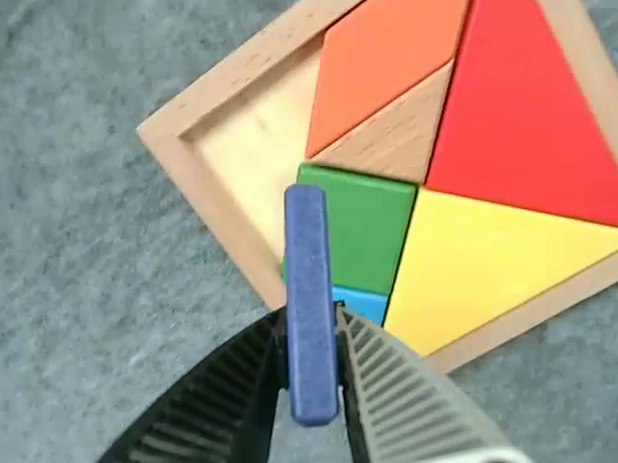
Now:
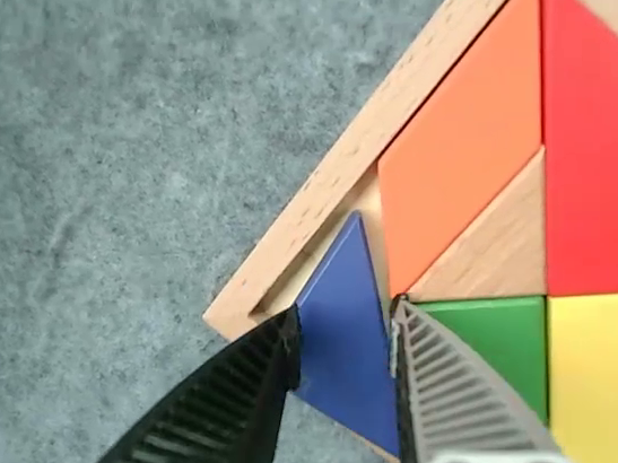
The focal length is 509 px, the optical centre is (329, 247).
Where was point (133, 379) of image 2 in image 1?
[54, 177]
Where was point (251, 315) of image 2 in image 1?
[181, 139]
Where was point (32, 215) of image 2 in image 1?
out of view
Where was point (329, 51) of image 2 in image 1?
out of view
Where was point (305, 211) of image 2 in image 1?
[254, 56]
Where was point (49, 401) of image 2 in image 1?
out of view
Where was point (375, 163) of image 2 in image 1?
[324, 31]
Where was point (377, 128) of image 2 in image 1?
[333, 2]
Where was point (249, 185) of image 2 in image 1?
[210, 24]
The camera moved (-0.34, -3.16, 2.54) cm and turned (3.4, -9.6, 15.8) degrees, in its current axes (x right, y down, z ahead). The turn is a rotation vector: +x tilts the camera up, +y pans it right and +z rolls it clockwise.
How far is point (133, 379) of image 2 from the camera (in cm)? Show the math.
Same point in image 1: (54, 177)
Lens distortion: small
Corrected for the turn = (54, 177) rotated by (-3.4, 9.6, -15.8) degrees = (152, 272)
Disparity in y = 272 - 379 = -107 px
Pixels from centre = 272 - 247 = 25 px
Depth = (focal length · move down - pixels from centre · move ahead) / disparity = (509 · (-3.16) - 25 · 2.54) / (-107) = (-1608.44 - 63.5) / (-107) = -1671.94 / (-107) = 15.6 cm
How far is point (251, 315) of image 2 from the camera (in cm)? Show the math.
Same point in image 1: (181, 139)
Lens distortion: small
Corrected for the turn = (181, 139) rotated by (-3.4, 9.6, -15.8) degrees = (251, 204)
Disparity in y = 204 - 315 = -111 px
Pixels from centre = 204 - 247 = -43 px
Depth = (focal length · move down - pixels from centre · move ahead) / disparity = (509 · (-3.16) - (-43) · 2.54) / (-111) = (-1608.44 - (-109.22)) / (-111) = -1499.22 / (-111) = 13.5 cm
